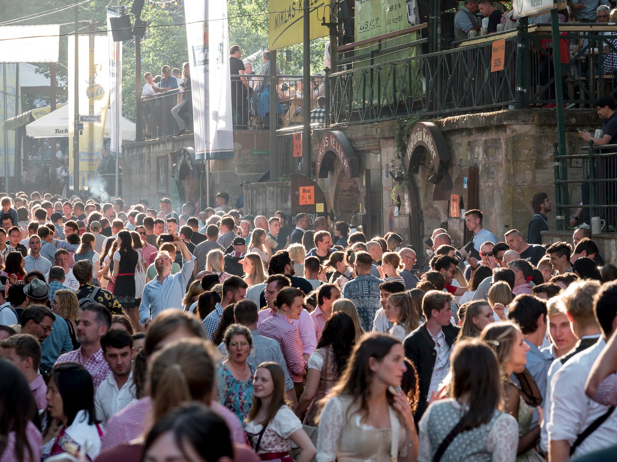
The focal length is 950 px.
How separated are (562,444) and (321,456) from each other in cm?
115

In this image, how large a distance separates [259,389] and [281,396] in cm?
14

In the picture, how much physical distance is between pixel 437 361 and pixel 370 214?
12.9m

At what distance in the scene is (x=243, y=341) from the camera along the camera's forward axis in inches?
229

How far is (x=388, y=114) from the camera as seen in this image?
19.0m

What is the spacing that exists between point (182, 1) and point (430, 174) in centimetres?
3208

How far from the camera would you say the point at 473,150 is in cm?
1501

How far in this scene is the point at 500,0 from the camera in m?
17.8

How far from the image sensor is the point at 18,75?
3649cm

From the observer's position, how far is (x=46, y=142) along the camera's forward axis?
53.0 m

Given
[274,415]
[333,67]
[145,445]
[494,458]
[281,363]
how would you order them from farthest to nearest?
[333,67] > [281,363] > [274,415] > [494,458] > [145,445]

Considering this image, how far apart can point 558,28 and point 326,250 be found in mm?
4424

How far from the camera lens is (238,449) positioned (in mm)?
3646

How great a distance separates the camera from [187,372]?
3750 mm

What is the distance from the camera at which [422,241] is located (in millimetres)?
17534

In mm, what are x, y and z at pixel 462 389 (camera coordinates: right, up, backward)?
(714, -741, -4470)

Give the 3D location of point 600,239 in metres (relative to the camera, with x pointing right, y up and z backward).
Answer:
(3.69, -0.11, -12.21)

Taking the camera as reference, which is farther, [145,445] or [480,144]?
[480,144]

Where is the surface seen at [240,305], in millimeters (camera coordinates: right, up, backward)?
(-498, -542, -6927)

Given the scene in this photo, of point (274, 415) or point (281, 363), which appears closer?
point (274, 415)

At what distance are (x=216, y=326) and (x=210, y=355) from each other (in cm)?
401

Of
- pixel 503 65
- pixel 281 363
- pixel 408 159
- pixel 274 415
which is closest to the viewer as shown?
pixel 274 415

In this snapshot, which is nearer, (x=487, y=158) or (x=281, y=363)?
(x=281, y=363)
